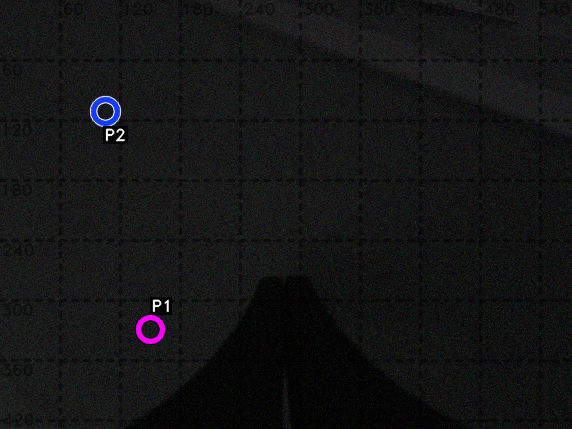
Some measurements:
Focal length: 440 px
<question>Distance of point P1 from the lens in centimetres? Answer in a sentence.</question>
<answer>The camera is separated from point P1 by 17.2 centimeters.</answer>
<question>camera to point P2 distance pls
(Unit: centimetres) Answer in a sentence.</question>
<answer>Measured from the camera, point P2 is 14.9 centimeters away.</answer>
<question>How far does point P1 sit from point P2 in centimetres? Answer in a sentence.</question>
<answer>The Euclidean distance from point P2 to point P1 measures 8.4 centimeters.</answer>
